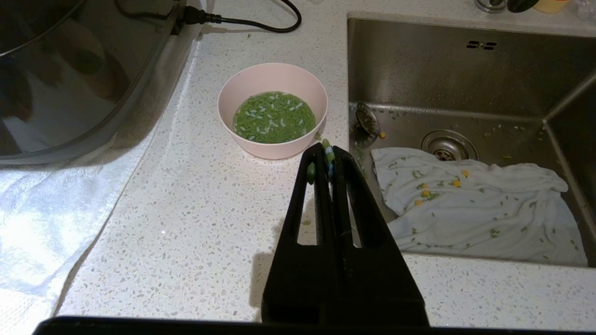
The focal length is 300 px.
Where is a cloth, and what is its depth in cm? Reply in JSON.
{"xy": [481, 211], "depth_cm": 54.6}
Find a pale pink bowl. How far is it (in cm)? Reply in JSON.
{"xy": [266, 77], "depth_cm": 37.4}
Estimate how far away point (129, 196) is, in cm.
31.9
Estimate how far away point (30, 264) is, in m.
0.279
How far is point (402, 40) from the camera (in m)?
0.541
